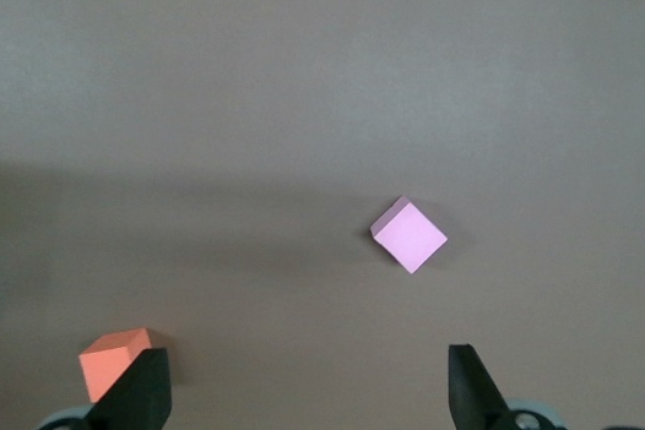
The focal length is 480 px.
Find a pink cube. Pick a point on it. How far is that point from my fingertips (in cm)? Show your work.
Where the fingertips would meet: at (309, 352), depth ~ 16.4 cm
Pink cube: at (410, 238), depth ~ 54.4 cm
Forward = object depth - fingertip depth = 54.4 - 16.4 = 38.0 cm
Right of the fingertips ~ 9.0 cm
Down from the fingertips ~ 0.8 cm
Distance = sqrt(forward**2 + right**2 + down**2) = sqrt(38.0**2 + 9.0**2 + 0.8**2) = 39.1 cm
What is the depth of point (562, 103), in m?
0.59
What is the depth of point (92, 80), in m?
0.59
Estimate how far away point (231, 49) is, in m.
0.58
